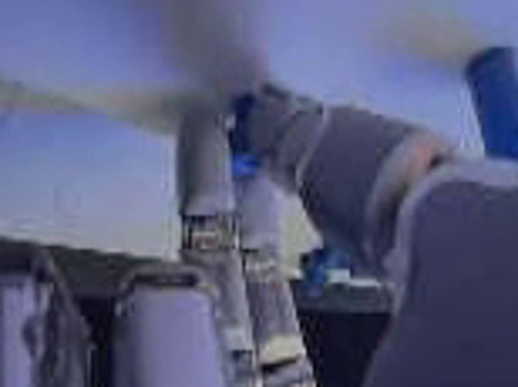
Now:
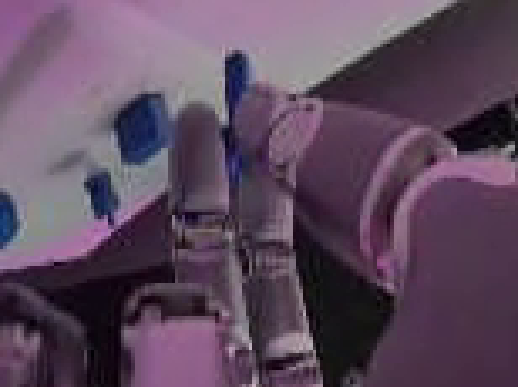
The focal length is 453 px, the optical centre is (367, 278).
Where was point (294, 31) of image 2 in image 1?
out of view
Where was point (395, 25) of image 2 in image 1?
out of view
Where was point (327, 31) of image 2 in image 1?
out of view
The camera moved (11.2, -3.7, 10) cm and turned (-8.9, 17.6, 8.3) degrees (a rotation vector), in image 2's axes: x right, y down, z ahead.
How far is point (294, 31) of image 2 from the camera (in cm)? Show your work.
Same point in image 1: out of view, so can't triangulate
Estimated depth ≈ 19.0 cm
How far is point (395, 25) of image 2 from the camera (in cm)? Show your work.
Same point in image 1: out of view, so can't triangulate
Estimated depth ≈ 23.3 cm
